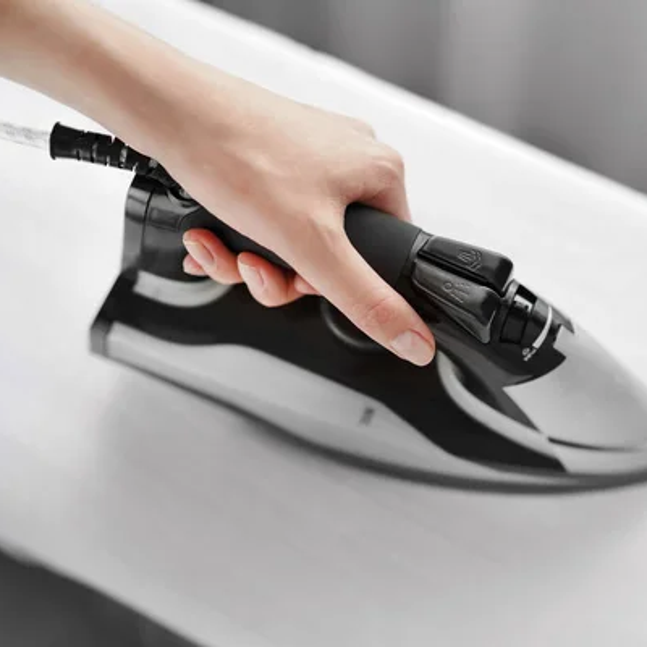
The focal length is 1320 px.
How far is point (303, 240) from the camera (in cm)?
54.1
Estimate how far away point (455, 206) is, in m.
0.685
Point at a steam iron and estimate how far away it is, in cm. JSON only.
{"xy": [363, 389], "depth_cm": 61.1}
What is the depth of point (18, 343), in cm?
63.3
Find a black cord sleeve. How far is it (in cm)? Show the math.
Position in the image: (105, 152)
Endpoints: (50, 135), (178, 185)
Span in the image = sqrt((178 - 50)^2 + (185 - 135)^2) = 137 px
True span ≈ 6.1 cm
Depth = focal length * true span / span in the image = 1320 * 6.1 / 137 = 58.8 cm
